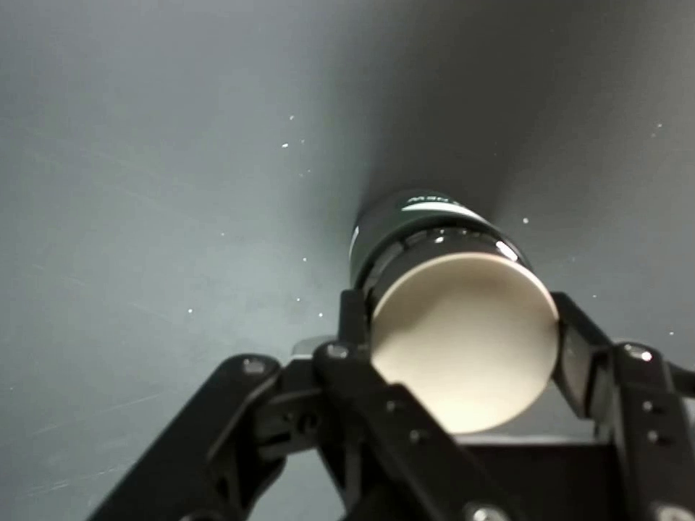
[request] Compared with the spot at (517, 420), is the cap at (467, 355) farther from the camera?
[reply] nope
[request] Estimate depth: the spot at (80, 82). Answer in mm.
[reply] 243 millimetres, roughly.
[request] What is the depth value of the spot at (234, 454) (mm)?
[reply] It's roughly 95 millimetres from the lens.
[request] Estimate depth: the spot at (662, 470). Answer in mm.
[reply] Looks like 77 millimetres.
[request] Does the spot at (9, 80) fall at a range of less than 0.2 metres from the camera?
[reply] nope
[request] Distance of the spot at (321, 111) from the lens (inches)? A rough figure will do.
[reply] Close to 10 inches.
